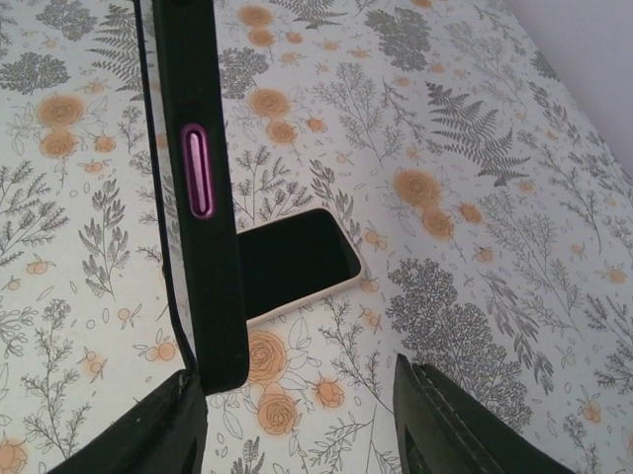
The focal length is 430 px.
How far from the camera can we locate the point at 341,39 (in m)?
0.51

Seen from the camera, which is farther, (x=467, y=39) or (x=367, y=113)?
(x=467, y=39)

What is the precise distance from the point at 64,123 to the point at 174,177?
0.36 metres

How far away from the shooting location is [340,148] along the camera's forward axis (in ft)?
1.38

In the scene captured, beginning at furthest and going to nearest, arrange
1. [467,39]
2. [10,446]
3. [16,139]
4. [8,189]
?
1. [467,39]
2. [16,139]
3. [8,189]
4. [10,446]

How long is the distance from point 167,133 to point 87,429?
0.835ft

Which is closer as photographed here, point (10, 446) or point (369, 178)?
point (10, 446)

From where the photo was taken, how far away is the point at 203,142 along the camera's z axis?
0.280 ft

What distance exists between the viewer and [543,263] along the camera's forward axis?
397mm

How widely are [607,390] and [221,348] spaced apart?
37.1 centimetres

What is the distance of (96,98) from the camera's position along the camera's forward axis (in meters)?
0.40

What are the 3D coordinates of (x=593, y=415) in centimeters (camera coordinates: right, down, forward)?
(21.3, 13.7, 33.0)

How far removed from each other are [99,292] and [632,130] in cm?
57.1

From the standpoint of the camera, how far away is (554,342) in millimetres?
356

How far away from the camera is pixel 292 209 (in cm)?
37.4

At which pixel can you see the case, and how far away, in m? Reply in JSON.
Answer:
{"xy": [198, 197], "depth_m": 0.084}

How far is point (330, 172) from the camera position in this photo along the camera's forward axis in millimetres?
404

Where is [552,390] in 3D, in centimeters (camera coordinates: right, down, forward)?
(18.3, 12.0, 33.4)
